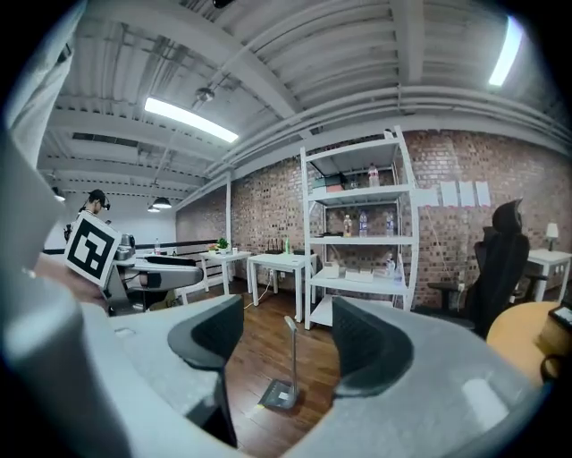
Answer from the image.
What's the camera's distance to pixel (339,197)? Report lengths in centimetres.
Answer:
roughly 114.5 cm
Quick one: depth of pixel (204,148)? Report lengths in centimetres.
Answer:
roughly 229.2 cm
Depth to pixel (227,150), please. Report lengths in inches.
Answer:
roughly 102.3 in
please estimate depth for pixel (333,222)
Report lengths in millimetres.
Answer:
roughly 1730 mm
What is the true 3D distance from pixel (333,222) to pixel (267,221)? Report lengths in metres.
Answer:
roughly 1.143 m
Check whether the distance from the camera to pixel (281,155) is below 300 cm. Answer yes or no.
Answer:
yes
